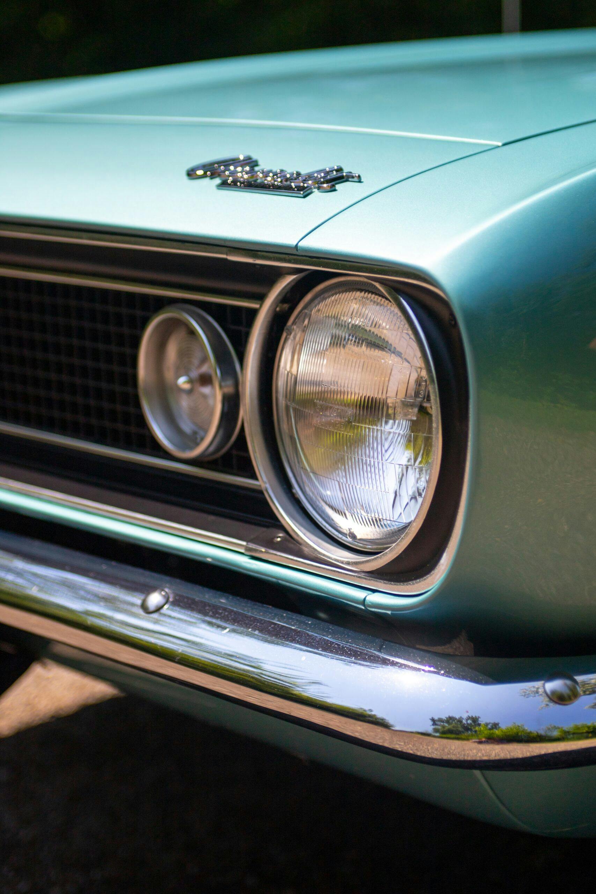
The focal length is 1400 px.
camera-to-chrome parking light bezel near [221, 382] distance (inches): 37.6
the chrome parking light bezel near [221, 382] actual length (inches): 4.2
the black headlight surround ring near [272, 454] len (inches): 7.6
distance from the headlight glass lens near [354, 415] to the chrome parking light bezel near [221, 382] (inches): 4.5
